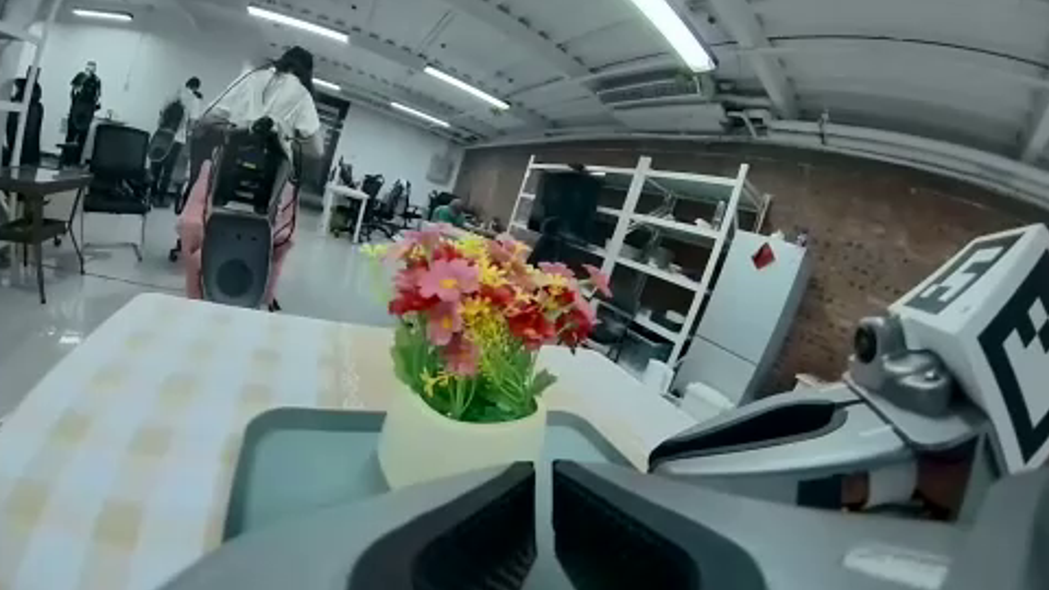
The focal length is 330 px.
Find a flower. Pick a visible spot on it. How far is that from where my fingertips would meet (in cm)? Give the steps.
Where the fingertips would meet: pixel (558, 457), depth ~ 11.0 cm
Flower: pixel (446, 280), depth ~ 17.0 cm
Forward = object depth - fingertip depth = 17.0 - 11.0 = 6.0 cm
Right of the fingertips ~ -5.5 cm
Down from the fingertips ~ -6.7 cm
Total distance = sqrt(forward**2 + right**2 + down**2) = sqrt(6.0**2 + (-5.5)**2 + (-6.7)**2) = 10.5 cm
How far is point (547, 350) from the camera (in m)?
0.639
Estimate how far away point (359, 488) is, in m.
0.201
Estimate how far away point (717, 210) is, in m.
2.320
